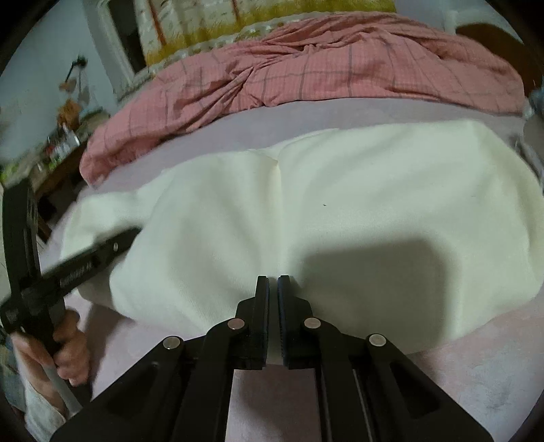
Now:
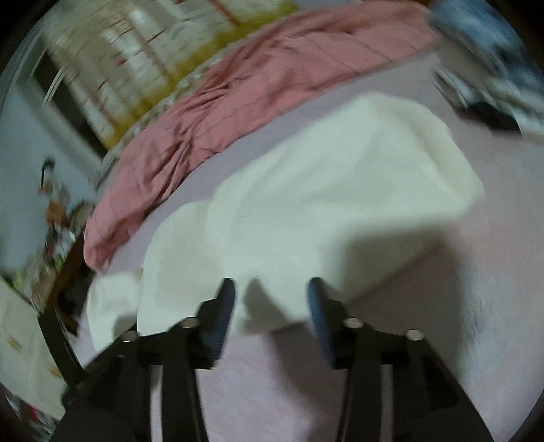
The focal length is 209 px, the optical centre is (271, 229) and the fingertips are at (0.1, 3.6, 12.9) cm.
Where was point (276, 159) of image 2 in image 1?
[372, 141]
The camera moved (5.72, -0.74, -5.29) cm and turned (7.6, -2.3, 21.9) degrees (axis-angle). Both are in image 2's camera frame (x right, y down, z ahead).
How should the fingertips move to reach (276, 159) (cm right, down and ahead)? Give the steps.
Match in image 1: (372, 141)
Lens distortion: too large to triangulate
Estimated depth ≈ 20.3 cm
Right of the camera ≈ 0.5 cm
Down from the camera ≈ -7.0 cm
From the fingertips = (right, down, depth) - fingertips = (0.5, -7.0, 20.3) - (0.1, 3.6, 12.9) = (0.4, -10.6, 7.4) cm
Between the fingers? no
